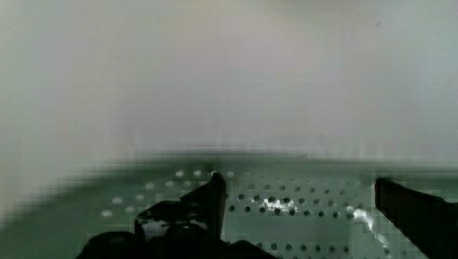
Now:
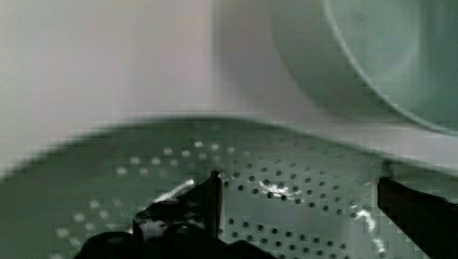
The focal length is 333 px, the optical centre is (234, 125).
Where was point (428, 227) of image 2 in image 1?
on the gripper
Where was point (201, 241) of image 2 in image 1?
on the gripper
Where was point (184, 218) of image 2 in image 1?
on the gripper
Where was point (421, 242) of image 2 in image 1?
on the gripper
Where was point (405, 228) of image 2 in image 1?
on the gripper
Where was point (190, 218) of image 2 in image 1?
on the gripper
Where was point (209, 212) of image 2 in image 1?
on the gripper
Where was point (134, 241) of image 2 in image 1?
on the gripper
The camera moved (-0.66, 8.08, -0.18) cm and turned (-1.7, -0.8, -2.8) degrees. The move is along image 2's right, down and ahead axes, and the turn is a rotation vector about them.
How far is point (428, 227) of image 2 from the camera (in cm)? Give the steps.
Match in image 1: it moves with the camera, so can't triangulate
Depth: about 13.2 cm
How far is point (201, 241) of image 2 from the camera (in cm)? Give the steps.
Match in image 1: it moves with the camera, so can't triangulate
Depth: about 9.5 cm
